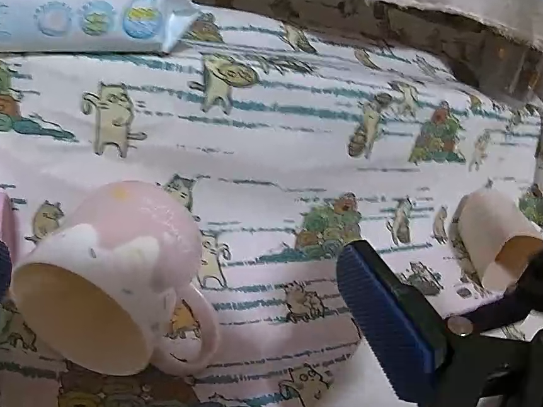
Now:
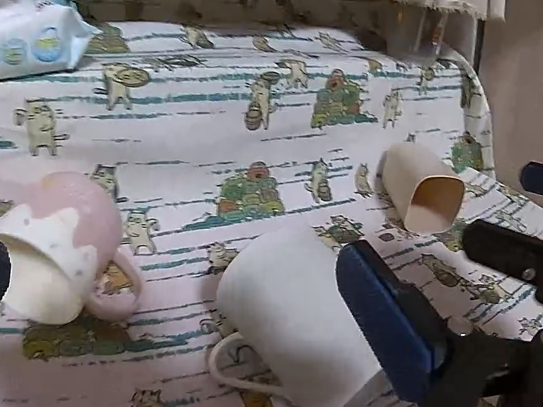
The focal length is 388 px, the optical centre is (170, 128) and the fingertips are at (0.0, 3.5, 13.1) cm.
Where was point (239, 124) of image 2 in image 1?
[342, 149]
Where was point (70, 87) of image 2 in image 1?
[160, 75]
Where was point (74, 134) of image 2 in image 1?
[154, 134]
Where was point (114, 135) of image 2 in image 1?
[203, 142]
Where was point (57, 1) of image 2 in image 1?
out of view
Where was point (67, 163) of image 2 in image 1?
[138, 169]
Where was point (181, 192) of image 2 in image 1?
[261, 216]
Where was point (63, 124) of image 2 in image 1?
[143, 120]
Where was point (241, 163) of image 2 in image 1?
[332, 192]
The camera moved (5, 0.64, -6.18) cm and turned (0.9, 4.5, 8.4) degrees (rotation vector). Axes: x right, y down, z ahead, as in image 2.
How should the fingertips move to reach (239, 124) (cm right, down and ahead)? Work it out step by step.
Match in image 1: (342, 149)
Lens distortion: too large to triangulate
Depth ≈ 35.8 cm
Right of the camera = (x − centre x) × depth / focal length = (239 − 170) × 35.8 / 388 = 6.4 cm
Down from the camera = (y − centre y) × depth / focal length = (124 − 128) × 35.8 / 388 = -0.4 cm
From the fingertips = (right, down, depth) − fingertips = (6.4, -0.4, 35.8) − (0.0, 3.5, 13.1) = (6.4, -3.9, 22.7) cm
Is that point where the fingertips would close? no
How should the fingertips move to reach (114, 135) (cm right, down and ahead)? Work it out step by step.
Match in image 1: (203, 142)
Lens distortion: small
With the camera's turn undone = (203, 142) rotated by (-0.9, -4.5, -8.4) degrees = (175, 145)
Parallax in x = 175 − 114 = 61 px
Pixels from centre = 175 − 170 = 5 px
Depth = (focal length × move right − pixels from centre × move ahead) / parallax = (388 × 5 − 5 × (-6.18)) / 61 = (1940 − (-30.9)) / 61 = 1970.9 / 61 = 32.3 cm
Right of the camera = (x − centre x) × depth / focal length = (114 − 170) × 32.3 / 388 = -4.7 cm
Down from the camera = (y − centre y) × depth / focal length = (135 − 128) × 32.3 / 388 = 0.6 cm
From the fingertips = (right, down, depth) − fingertips = (-4.7, 0.6, 32.3) − (0.0, 3.5, 13.1) = (-4.7, -2.9, 19.2) cm
Is that point where the fingertips would close? no
